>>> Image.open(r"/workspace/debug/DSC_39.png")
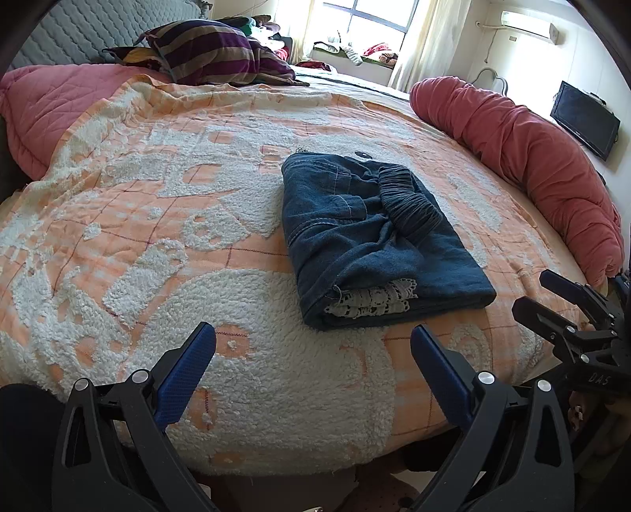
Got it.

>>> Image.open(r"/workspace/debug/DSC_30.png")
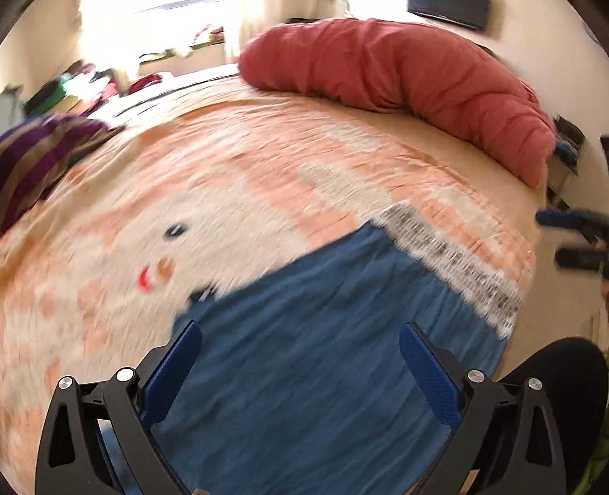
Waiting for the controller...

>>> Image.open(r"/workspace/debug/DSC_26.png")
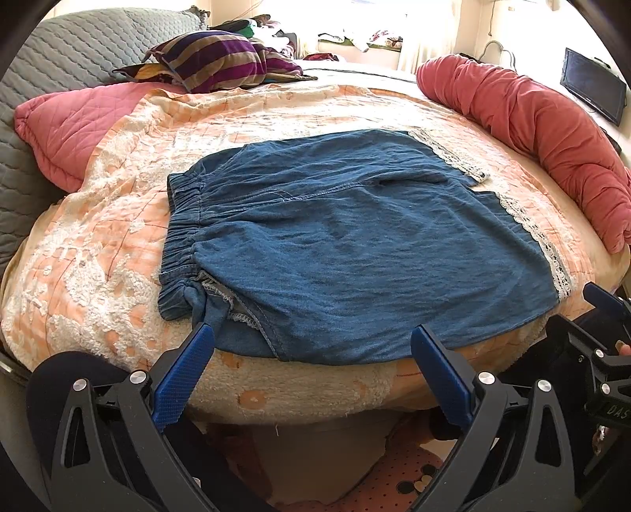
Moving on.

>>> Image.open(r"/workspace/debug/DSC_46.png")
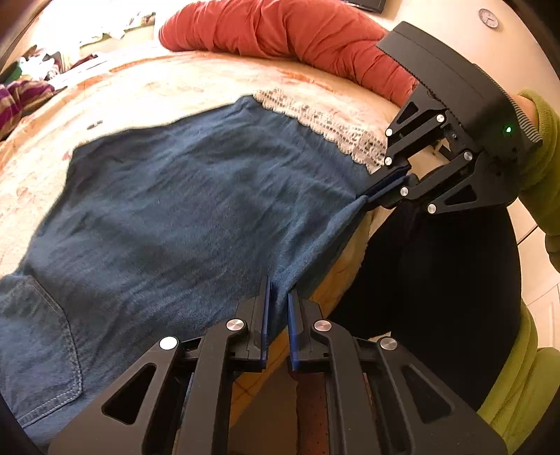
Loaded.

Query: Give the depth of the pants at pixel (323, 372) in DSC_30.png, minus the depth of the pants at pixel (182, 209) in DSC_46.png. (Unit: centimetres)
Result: 3.8 cm
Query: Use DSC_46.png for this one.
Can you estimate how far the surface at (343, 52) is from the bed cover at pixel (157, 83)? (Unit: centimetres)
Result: Roughly 55.6 cm
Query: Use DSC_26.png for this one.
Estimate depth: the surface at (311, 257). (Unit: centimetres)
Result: Roughly 20.7 cm
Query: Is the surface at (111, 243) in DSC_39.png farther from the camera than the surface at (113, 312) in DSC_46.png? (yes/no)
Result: Yes
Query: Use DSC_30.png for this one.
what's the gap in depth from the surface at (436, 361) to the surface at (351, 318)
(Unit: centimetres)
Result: Roughly 12.8 cm
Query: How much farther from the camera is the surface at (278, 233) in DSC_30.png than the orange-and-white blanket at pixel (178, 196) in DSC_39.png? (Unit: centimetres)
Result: 6.1 cm
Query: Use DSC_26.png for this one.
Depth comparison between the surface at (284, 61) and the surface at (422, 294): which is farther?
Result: The surface at (284, 61)
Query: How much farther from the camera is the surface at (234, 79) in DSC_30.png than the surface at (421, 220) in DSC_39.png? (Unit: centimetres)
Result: 73.5 cm
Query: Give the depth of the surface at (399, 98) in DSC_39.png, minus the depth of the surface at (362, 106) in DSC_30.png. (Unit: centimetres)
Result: 50.4 cm
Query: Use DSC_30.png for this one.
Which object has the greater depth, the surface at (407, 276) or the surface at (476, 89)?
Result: The surface at (476, 89)
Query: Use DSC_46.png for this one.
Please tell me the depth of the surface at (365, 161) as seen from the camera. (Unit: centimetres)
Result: Roughly 21.0 cm
